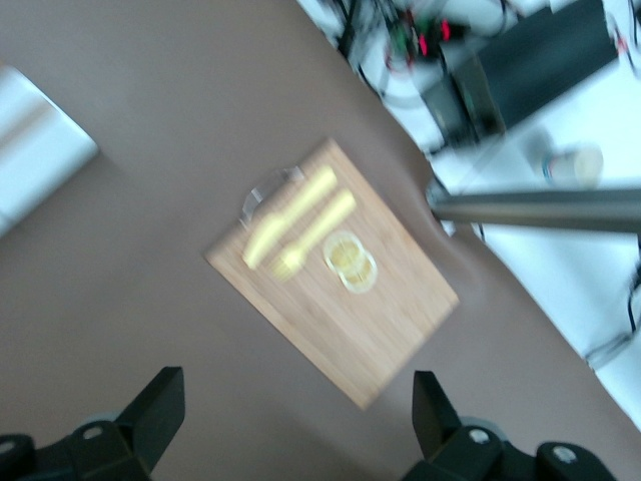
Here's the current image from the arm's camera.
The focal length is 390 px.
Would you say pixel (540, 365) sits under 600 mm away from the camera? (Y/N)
N
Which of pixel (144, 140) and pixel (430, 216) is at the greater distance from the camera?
pixel (430, 216)
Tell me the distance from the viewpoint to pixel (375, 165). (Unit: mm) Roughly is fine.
587 mm
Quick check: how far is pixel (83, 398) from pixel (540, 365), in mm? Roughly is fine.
768 mm
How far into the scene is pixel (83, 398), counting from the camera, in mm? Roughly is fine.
479 mm
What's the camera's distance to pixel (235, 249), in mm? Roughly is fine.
514 mm
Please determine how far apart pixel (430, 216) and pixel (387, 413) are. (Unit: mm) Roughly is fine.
328 mm
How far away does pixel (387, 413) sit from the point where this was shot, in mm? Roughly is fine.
633 mm
